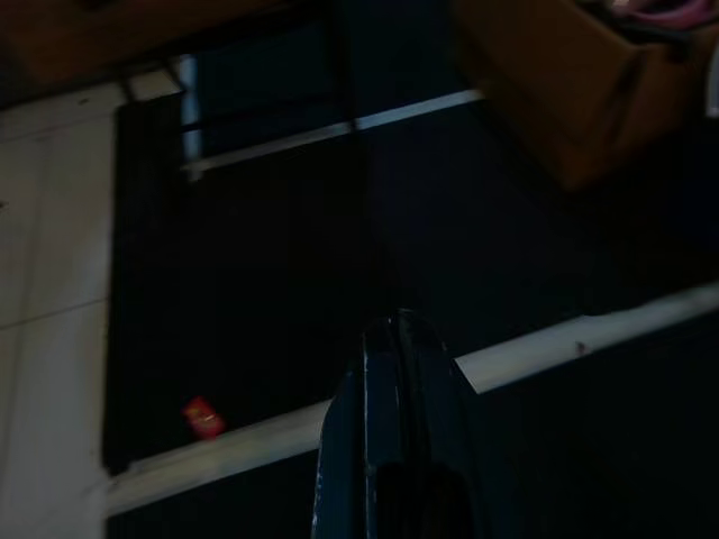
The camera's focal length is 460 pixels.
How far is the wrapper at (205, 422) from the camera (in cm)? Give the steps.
Actual size ~ 7.3 cm
Opposite edges: (191, 400), (215, 436)
Size in the image = sqrt((215 - 191)**2 + (436 - 400)**2) = 43 px
Depth = focal length * actual size / size in the image = 460 * 7.3 / 43 = 78.1 cm
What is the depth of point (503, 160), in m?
0.92
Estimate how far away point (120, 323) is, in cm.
85.1
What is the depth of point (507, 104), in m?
0.91
